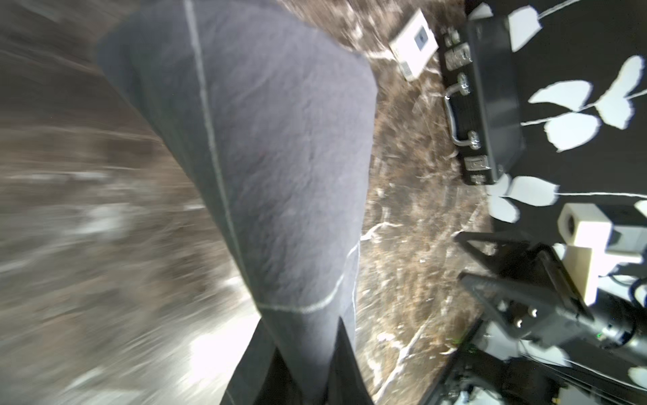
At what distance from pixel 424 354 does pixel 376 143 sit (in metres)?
0.383

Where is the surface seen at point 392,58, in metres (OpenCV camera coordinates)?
(0.118, -0.212, 0.366)

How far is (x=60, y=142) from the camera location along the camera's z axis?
0.537 feet

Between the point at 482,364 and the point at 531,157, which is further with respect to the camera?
the point at 531,157

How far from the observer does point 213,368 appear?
0.731 ft

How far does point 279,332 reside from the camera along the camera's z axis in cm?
6.6

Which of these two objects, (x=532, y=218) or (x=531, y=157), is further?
(x=532, y=218)

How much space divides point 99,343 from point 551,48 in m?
0.802

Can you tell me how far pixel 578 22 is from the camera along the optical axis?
42.0 centimetres

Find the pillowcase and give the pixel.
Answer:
(272, 157)

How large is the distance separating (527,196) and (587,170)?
11.8 cm

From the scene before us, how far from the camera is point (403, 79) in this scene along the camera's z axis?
38.2 centimetres

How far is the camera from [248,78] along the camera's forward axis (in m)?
0.052

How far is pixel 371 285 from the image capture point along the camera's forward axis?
346mm

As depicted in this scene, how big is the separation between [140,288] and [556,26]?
76.7 centimetres

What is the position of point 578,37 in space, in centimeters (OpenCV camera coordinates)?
(49.2, -28.6, 42.8)

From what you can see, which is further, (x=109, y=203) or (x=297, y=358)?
(x=109, y=203)

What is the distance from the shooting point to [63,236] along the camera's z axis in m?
0.166
